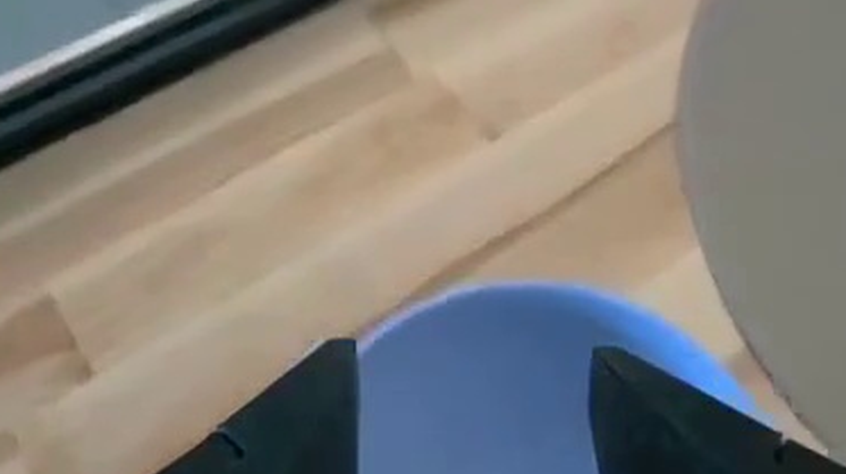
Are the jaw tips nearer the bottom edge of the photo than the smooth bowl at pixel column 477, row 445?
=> no
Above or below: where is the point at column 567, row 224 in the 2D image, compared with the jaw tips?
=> above
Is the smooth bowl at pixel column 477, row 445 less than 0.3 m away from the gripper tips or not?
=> yes
